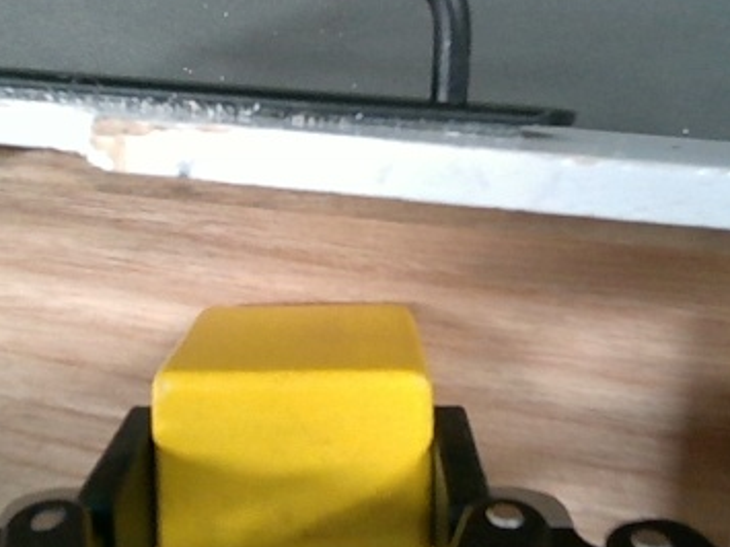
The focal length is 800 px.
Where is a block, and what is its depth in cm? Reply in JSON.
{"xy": [293, 410], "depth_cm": 13.8}
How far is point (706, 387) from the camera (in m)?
0.197
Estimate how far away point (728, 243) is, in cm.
17.1
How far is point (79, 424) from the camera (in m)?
0.202
